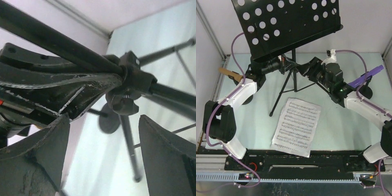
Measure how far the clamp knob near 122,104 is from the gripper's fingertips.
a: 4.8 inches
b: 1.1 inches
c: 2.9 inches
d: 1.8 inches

d

